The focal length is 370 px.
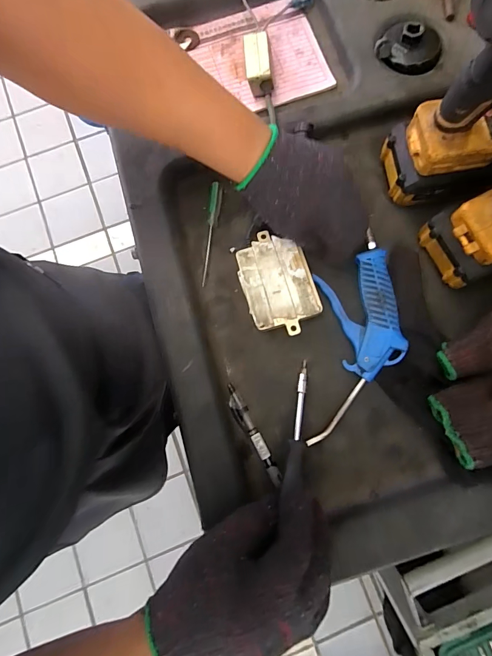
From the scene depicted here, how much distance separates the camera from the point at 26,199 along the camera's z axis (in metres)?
1.454

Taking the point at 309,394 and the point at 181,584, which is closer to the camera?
the point at 181,584

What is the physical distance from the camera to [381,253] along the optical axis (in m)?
0.379

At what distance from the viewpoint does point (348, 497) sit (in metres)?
0.375

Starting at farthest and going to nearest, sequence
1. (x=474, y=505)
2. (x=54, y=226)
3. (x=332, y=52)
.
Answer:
(x=54, y=226) → (x=332, y=52) → (x=474, y=505)

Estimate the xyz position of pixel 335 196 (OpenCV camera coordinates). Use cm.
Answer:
(7.7, -11.5, 30.4)

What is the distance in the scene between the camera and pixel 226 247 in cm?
41.3

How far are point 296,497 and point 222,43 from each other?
52.4 cm

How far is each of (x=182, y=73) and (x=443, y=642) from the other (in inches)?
30.21

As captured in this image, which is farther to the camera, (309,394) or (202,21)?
(202,21)

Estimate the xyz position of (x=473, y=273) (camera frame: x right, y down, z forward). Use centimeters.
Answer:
(22.0, -5.4, 34.3)

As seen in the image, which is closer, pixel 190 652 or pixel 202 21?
pixel 190 652

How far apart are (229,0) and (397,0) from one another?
0.210 m

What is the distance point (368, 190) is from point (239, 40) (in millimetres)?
255

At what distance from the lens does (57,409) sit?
0.309 meters

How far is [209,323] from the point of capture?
0.405 meters

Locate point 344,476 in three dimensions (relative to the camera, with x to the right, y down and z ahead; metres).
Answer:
(0.101, 0.146, 0.385)

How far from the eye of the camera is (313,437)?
0.381 meters

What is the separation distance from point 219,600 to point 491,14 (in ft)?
1.361

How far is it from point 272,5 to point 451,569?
0.796 m

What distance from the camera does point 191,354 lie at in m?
0.374

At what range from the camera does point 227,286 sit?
409mm

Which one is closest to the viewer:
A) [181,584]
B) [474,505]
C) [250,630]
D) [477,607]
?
[250,630]
